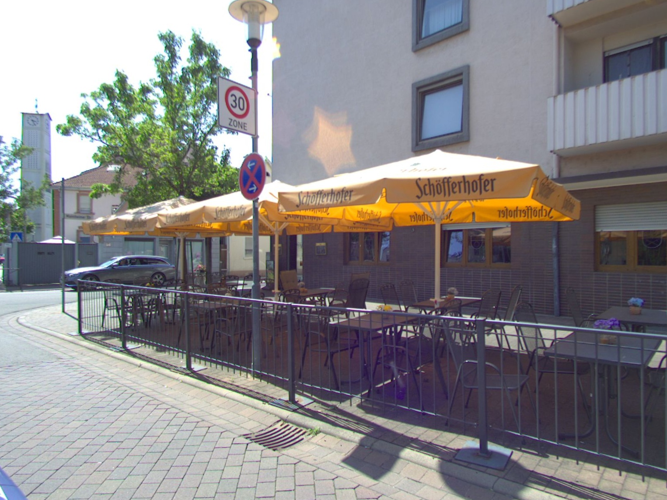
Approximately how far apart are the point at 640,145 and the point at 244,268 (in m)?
23.7

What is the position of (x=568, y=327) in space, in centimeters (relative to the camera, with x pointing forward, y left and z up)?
(822, -442, -141)

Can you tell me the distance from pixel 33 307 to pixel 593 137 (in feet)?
51.7

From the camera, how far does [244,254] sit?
1137 inches

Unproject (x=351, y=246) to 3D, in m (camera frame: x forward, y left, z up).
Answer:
(14.67, -0.60, 0.13)

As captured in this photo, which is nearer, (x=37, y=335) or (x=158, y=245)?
(x=37, y=335)

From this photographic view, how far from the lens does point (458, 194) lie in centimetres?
414

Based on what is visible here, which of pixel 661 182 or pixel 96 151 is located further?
pixel 96 151

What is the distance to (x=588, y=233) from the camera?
9.23m

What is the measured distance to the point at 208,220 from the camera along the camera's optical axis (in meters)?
6.55

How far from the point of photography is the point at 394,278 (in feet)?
42.3

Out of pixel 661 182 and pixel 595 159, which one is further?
pixel 595 159

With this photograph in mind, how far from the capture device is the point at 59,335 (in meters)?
8.39

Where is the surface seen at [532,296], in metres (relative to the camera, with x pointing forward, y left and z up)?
(10.08, -4.58, -1.04)

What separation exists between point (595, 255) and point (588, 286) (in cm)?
63

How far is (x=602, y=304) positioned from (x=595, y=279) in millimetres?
502

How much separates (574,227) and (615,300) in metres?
1.66

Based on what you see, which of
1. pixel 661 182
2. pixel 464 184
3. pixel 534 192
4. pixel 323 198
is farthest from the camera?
pixel 661 182

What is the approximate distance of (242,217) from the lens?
5.91m

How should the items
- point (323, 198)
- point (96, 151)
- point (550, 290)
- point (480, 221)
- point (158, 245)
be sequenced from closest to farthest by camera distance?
point (323, 198) → point (480, 221) → point (550, 290) → point (96, 151) → point (158, 245)

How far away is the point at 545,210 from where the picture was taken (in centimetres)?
643

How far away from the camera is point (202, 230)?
8362mm

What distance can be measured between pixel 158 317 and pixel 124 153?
4.32m
